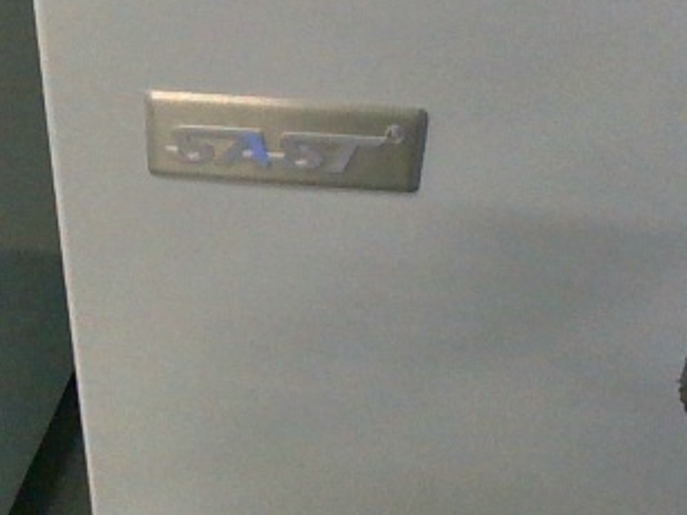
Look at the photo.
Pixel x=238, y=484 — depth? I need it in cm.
31.7
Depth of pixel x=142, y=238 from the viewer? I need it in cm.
25.6
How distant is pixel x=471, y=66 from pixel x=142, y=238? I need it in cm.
10.5
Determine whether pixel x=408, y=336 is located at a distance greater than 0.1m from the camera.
Yes
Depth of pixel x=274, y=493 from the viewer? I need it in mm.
319
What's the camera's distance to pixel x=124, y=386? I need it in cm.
29.2
